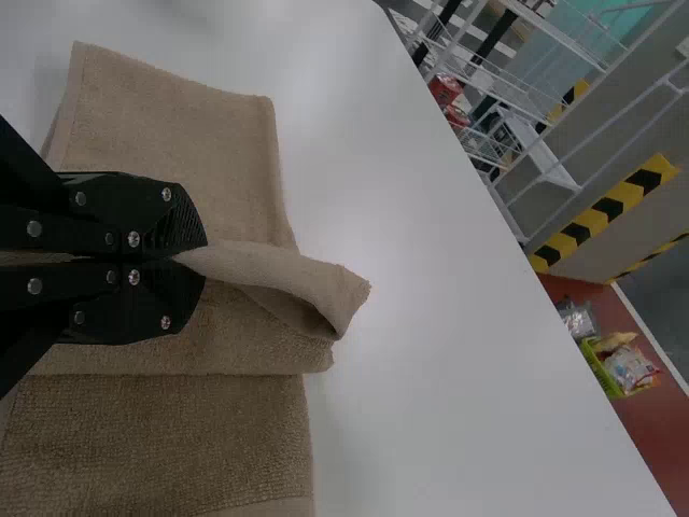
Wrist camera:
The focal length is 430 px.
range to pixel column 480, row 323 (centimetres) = 42
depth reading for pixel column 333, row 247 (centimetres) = 39
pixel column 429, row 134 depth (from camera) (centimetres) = 66
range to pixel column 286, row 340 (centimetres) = 27
